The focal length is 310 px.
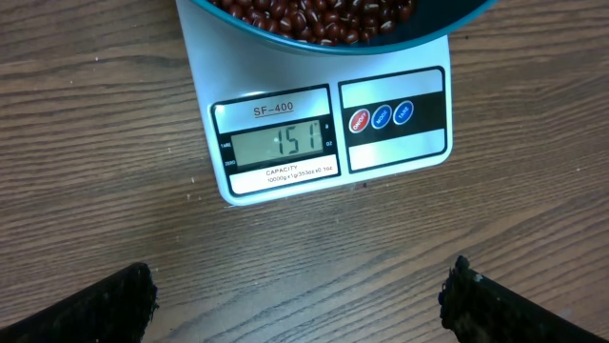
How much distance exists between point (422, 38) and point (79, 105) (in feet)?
0.617

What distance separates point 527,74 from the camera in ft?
0.735

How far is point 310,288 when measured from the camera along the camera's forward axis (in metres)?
0.216

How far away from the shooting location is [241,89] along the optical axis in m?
0.173

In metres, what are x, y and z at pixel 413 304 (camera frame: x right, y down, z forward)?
(0.080, 0.099, 0.231)

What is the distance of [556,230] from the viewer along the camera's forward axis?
24.4 cm

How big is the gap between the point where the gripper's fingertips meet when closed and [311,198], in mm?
114

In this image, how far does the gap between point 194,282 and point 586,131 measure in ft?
1.023

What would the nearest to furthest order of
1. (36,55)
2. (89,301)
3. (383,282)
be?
1. (89,301)
2. (36,55)
3. (383,282)

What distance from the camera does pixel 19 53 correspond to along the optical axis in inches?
6.74

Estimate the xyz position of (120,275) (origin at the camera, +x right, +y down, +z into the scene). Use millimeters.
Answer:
(-50, 28, 82)

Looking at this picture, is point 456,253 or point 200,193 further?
point 456,253

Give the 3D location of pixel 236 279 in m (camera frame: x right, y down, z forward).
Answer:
(-0.047, 0.072, 0.207)

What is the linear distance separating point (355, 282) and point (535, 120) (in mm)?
181

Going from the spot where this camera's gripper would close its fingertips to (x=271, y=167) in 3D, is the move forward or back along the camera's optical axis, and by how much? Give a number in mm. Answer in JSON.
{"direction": "forward", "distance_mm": 90}

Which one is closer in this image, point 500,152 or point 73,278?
point 73,278

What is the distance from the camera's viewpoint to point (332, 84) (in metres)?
0.181

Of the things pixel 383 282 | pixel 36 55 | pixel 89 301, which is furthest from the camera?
pixel 383 282

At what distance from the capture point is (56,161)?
18.0 centimetres

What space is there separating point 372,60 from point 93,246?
0.669 ft

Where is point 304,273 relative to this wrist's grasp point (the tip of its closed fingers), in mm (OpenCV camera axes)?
(-1, 36, 119)

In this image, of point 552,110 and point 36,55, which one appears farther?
point 552,110

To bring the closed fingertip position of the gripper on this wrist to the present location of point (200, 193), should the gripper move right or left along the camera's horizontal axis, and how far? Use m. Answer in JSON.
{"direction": "left", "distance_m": 0.067}

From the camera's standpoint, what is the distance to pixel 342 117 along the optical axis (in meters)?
0.186

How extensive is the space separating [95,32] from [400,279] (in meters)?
0.253

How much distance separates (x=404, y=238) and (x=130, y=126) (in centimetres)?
19.6

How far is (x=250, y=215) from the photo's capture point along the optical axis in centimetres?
20.3
